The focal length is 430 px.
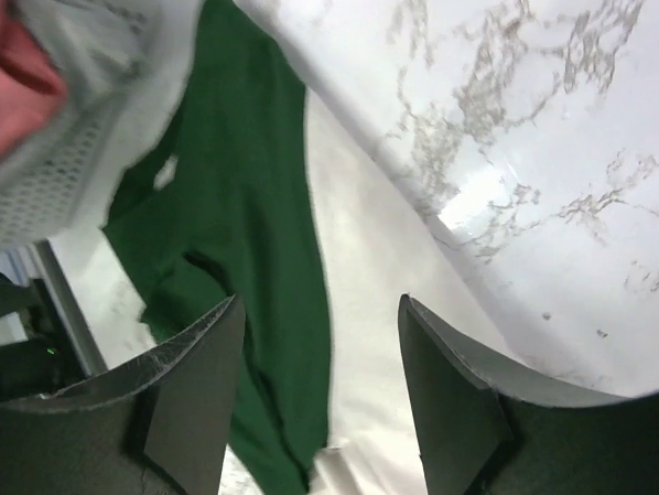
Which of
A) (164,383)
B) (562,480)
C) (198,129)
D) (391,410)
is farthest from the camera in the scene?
(198,129)

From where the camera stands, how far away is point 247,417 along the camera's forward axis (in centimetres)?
29.1

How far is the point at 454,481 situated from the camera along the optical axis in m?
0.09

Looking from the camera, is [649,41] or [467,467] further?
[649,41]

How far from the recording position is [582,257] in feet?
0.63

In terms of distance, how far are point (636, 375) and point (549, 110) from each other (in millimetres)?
121

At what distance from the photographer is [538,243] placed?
0.659 feet

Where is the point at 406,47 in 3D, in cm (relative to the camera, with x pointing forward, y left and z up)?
(23.3, -4.2, 10.8)

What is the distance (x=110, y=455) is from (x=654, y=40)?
22.7 centimetres

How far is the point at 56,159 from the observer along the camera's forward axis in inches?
14.61

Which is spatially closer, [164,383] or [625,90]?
[164,383]

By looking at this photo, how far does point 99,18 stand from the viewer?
0.812 feet

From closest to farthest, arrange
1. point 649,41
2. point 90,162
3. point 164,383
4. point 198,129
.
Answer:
point 164,383
point 649,41
point 198,129
point 90,162

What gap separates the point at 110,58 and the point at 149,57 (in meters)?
0.11

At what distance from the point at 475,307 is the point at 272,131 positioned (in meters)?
0.15

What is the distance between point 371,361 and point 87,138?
0.32m

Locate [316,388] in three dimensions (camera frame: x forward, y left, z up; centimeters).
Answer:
(24.0, 0.7, -7.9)

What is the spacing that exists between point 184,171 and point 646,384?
29.6 centimetres

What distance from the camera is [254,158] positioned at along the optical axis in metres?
0.28

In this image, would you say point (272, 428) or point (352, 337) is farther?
point (272, 428)

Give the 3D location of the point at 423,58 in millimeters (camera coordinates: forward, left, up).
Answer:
(228, -50, 100)

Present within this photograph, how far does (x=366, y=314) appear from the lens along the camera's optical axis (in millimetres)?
230

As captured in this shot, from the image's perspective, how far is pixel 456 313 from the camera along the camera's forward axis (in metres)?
0.21
